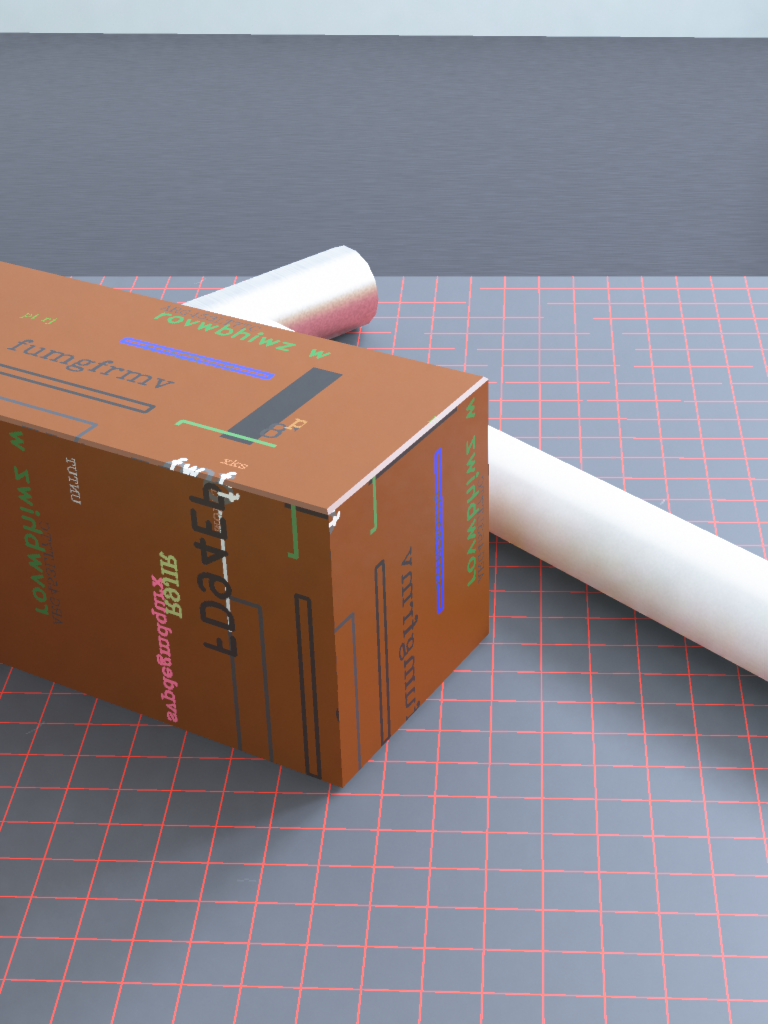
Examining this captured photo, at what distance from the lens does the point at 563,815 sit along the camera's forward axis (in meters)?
0.403

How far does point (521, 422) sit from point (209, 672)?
171 mm

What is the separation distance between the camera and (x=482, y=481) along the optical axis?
0.436 metres

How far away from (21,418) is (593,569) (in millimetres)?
144

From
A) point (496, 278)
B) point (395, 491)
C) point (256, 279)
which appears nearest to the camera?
point (395, 491)

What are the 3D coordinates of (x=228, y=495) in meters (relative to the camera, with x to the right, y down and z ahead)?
(-0.032, -0.003, 0.388)

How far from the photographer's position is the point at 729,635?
0.434m

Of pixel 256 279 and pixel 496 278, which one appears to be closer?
pixel 256 279

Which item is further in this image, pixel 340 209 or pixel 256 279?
pixel 340 209

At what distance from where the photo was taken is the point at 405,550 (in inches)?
16.13

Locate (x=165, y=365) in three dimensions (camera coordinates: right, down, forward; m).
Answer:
(-0.050, -0.034, 0.434)

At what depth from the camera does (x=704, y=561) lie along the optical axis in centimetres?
44.2

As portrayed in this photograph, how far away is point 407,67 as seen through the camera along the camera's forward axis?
10.694 ft

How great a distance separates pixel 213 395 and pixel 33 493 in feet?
0.150

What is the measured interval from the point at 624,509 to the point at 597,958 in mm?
130

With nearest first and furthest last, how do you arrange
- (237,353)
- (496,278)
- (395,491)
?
(395,491), (237,353), (496,278)

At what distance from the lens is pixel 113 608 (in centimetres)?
42.4

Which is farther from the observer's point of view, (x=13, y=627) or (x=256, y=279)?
(x=256, y=279)

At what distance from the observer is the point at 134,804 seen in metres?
0.410

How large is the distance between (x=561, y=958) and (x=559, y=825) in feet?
0.129

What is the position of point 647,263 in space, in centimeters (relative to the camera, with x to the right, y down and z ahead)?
(35.1, -33.1, 251.2)

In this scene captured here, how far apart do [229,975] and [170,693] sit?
8.1 centimetres

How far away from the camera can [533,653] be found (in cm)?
45.4
